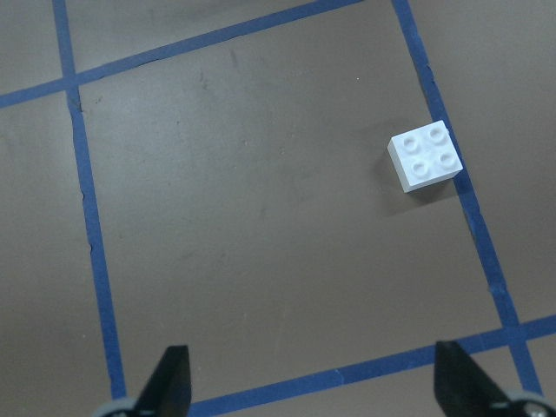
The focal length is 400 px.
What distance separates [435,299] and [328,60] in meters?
0.17

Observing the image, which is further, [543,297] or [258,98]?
[258,98]

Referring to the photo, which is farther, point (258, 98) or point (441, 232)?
point (258, 98)

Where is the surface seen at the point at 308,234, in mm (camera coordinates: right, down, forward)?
(19, 16, 256)

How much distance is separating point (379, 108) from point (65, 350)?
258 millimetres

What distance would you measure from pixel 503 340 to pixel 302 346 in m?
0.12

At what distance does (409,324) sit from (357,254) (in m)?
0.05

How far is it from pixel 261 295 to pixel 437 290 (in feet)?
0.35

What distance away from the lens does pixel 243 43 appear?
11.11 inches

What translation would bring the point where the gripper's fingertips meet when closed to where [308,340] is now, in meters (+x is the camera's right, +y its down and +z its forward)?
(0.006, 0.022, 0.085)

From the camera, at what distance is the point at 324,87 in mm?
270

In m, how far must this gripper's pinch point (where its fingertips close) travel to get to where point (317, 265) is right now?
0.10

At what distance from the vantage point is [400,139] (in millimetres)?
239

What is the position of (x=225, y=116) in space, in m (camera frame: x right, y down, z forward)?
(-0.037, -0.063, 0.275)

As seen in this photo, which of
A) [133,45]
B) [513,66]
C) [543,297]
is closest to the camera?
[543,297]

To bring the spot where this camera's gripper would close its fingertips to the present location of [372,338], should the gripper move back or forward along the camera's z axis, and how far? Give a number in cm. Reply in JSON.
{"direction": "forward", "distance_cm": 8.1}

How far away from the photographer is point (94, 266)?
10.56 inches

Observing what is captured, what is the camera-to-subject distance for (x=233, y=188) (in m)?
0.27

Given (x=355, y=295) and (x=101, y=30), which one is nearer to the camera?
(x=355, y=295)

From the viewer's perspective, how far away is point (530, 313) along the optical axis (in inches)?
9.20

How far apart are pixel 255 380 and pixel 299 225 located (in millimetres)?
99

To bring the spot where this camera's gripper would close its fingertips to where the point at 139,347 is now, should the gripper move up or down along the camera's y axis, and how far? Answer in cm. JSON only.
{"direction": "down", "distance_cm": 3.0}

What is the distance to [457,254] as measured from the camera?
0.24m

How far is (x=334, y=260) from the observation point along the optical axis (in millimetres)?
251

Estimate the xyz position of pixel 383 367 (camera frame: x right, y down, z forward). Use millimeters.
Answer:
(62, 93, 238)

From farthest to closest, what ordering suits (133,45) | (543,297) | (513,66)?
1. (133,45)
2. (513,66)
3. (543,297)

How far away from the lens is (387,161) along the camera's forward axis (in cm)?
25.8
